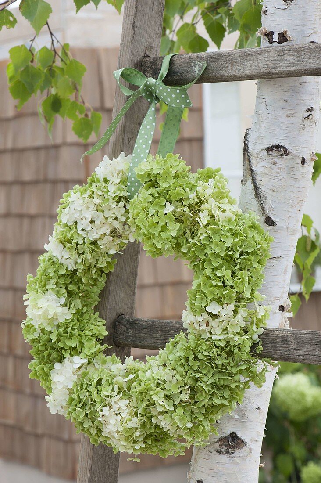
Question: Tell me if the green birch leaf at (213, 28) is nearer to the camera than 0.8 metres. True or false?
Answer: false

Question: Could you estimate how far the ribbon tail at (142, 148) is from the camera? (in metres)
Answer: 0.949

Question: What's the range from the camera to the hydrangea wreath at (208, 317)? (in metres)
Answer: 0.865

